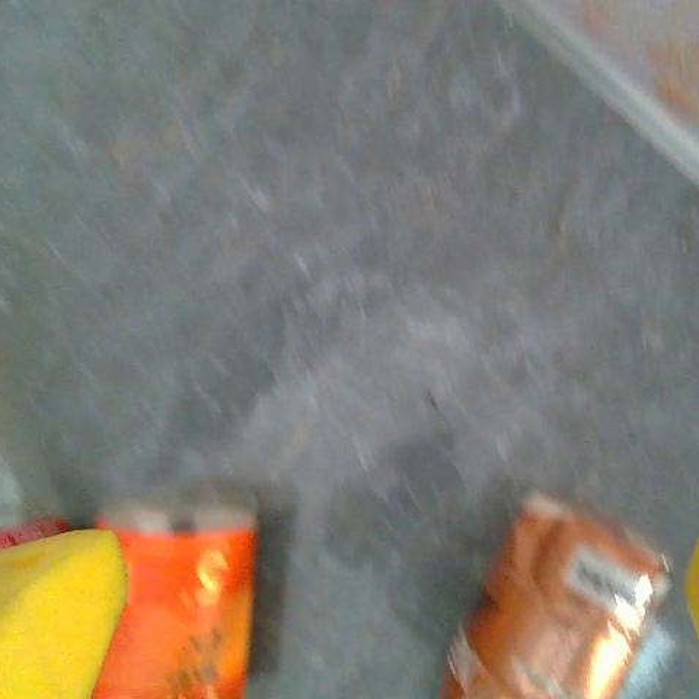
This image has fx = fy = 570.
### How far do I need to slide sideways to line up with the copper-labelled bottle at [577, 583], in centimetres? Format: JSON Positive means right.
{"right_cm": 5.7}

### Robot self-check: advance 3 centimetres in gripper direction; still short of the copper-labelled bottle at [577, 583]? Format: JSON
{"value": true}

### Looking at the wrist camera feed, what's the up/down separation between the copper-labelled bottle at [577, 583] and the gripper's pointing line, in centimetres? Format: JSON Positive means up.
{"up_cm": -8.0}

